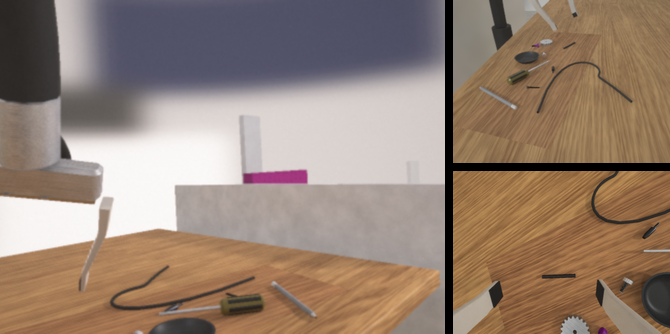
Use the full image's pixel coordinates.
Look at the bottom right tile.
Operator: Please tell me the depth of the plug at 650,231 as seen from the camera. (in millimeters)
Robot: 171
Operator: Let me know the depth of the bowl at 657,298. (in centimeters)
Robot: 16.0
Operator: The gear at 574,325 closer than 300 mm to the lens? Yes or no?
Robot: Yes
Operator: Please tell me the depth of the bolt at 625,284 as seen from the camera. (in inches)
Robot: 6.5
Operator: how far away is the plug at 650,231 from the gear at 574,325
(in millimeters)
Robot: 206
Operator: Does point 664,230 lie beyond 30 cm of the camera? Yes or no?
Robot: No
